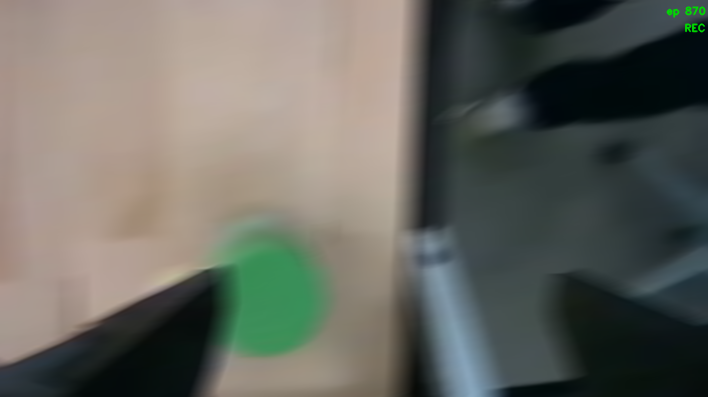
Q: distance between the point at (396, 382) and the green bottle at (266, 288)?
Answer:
~168mm.
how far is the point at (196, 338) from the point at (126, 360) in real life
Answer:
~23mm.
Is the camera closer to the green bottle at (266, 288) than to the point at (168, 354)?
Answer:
No.
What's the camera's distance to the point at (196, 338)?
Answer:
~89mm.
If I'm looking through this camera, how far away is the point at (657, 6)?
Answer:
~1133mm.
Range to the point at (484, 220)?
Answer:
~1047mm.
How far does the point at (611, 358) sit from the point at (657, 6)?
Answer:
~1331mm.
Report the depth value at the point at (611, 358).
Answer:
~86mm.
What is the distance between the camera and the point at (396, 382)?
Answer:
~322mm.
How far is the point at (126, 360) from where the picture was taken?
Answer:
~67mm.
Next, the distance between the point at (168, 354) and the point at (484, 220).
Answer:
~1019mm.
